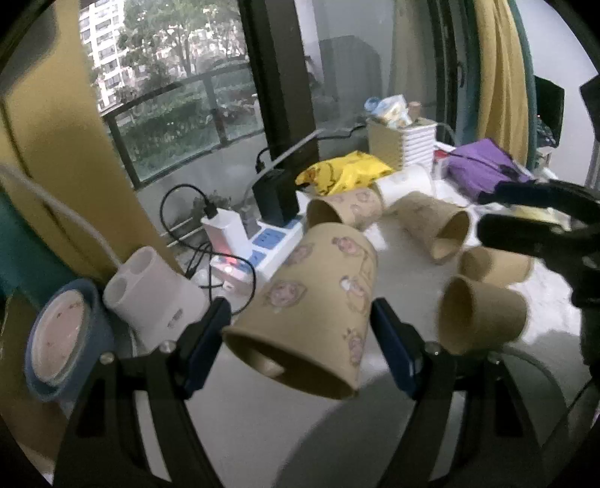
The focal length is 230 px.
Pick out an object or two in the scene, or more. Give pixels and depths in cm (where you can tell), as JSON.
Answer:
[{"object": "blue-rimmed container", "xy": [60, 330]}, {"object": "power strip", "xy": [273, 240], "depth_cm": 28.7}, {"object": "white two-hole holder", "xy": [150, 292], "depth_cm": 21.2}]

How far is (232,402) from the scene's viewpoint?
0.17 meters

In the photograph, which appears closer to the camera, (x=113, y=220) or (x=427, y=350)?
(x=427, y=350)

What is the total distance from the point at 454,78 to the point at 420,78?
19.2 cm

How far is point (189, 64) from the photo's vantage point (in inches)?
11.20

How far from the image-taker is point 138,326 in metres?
0.20

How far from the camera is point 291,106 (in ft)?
1.16

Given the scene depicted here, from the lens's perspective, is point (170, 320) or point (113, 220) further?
point (170, 320)

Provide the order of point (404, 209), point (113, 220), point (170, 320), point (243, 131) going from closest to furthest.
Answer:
point (113, 220)
point (170, 320)
point (404, 209)
point (243, 131)

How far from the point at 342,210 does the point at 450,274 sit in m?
0.15

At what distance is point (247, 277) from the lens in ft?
0.81

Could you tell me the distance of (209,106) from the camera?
36.1 cm

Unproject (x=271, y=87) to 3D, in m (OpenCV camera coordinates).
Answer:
(-0.048, -0.280, 0.341)

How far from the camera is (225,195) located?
1.499ft

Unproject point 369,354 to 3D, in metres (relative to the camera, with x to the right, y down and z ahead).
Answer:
(0.065, 0.101, 0.187)

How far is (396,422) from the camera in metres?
0.13

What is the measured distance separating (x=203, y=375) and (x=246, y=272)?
177 millimetres

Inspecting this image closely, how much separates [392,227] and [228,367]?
0.896 ft
